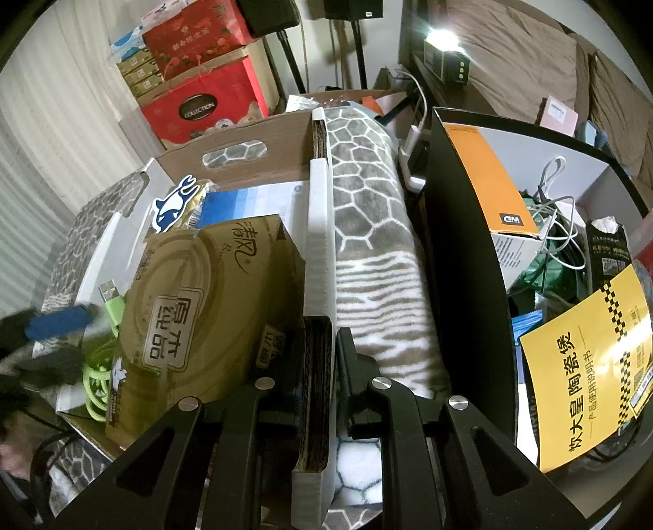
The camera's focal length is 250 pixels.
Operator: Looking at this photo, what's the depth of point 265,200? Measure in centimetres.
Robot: The range from the camera to point 265,200 is 19 cm.
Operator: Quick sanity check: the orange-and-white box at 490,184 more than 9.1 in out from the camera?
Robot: No
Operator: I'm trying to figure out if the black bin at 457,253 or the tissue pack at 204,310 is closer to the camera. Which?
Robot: Out of the black bin at 457,253 and the tissue pack at 204,310, closest to the camera is the tissue pack.
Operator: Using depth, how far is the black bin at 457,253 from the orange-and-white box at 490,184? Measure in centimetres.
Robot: A string stretched from the black bin at 457,253 to the orange-and-white box at 490,184 would measure 5 cm.
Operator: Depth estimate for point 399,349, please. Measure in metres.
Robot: The distance from the camera to point 399,349 is 0.13 m.
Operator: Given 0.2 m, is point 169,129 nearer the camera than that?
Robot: No
